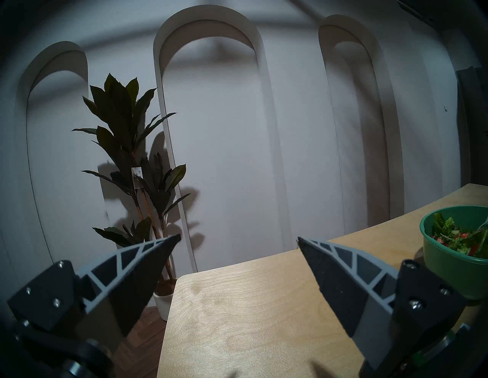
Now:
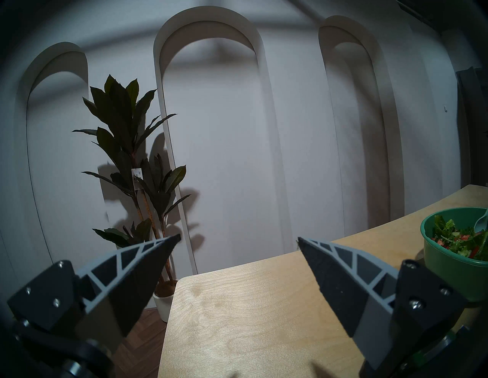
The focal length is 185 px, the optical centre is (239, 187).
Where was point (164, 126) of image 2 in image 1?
[164, 125]
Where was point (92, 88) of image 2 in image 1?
[92, 87]
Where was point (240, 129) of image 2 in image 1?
[240, 128]
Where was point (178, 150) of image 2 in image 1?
[178, 149]
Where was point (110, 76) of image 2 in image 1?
[110, 75]
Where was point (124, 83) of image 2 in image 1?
[124, 82]
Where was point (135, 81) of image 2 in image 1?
[135, 80]
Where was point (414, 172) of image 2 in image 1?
[413, 171]
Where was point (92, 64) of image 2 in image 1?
[92, 63]
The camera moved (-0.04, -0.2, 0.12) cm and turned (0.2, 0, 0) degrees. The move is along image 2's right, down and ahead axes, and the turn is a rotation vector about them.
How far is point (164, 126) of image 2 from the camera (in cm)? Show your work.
In image 1: (164, 125)
Lens distortion: small
Corrected for the turn = (164, 125) rotated by (-0.2, 0, 0) degrees = (164, 126)
Shift in x = 164 - 164 = 0 px, too small to triangulate
Depth by eye ≈ 123.6 cm
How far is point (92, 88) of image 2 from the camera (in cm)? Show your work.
In image 1: (92, 87)
Lens distortion: too large to triangulate
Depth by eye ≈ 77.8 cm
